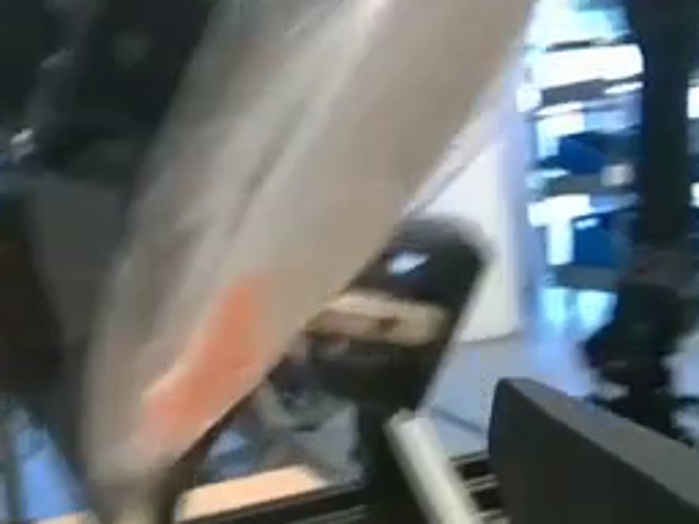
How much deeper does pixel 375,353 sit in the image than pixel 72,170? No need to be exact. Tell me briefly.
The front-to-back separation from pixel 72,170 back to pixel 375,353 is 49 mm.
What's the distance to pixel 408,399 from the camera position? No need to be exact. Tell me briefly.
Pixel 408,399 is at a depth of 263 mm.
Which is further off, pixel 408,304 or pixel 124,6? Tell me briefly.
Between pixel 408,304 and pixel 124,6, the object deeper in the scene is pixel 408,304.
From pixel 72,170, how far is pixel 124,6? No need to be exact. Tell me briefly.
The segment joining pixel 72,170 and pixel 124,6 has a length of 40 mm.
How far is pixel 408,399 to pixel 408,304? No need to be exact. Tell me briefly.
Pixel 408,399 and pixel 408,304 are 32 mm apart.
